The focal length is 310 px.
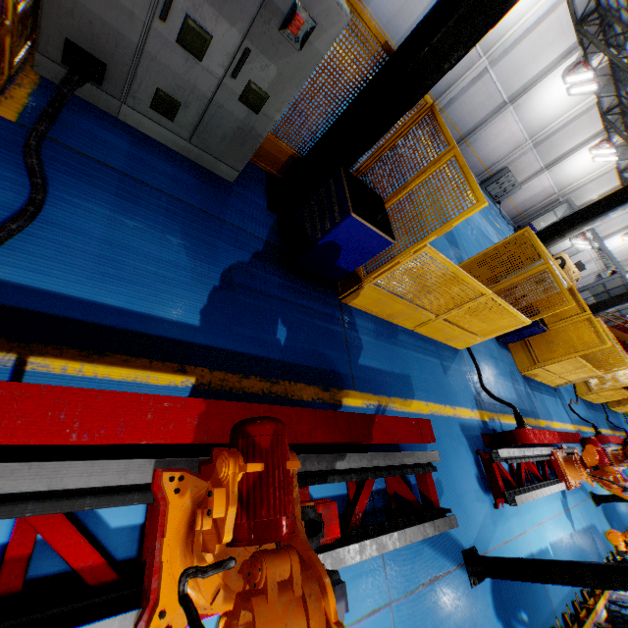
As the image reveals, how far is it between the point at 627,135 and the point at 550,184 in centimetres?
521

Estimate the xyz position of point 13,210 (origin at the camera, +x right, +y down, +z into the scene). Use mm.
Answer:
(-2252, -775, 2352)

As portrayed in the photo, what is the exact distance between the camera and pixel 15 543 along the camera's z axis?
1.63m

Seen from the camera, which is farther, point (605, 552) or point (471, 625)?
point (605, 552)

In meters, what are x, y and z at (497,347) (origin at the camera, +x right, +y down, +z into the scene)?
(5.43, 1.00, 9.27)

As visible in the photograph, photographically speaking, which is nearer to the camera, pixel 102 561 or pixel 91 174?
pixel 102 561

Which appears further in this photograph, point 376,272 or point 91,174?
point 376,272

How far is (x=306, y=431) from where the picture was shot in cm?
252

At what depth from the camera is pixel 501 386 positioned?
802cm

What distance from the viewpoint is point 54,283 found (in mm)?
2326

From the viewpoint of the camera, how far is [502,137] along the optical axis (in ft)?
74.6

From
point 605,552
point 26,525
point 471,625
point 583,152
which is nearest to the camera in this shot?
point 26,525

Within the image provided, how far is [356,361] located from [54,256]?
3433 mm

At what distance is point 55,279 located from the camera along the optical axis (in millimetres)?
2342

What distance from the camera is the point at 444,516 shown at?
360 centimetres

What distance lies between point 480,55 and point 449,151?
20680 mm

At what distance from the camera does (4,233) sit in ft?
7.18

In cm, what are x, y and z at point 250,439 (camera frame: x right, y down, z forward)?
(-31, 61, 154)

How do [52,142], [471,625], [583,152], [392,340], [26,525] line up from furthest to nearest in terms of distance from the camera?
[583,152], [392,340], [471,625], [52,142], [26,525]

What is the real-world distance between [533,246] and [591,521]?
739cm

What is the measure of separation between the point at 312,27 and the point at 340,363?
352 centimetres

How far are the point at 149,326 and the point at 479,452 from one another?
567 centimetres

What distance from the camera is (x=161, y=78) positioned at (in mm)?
3098
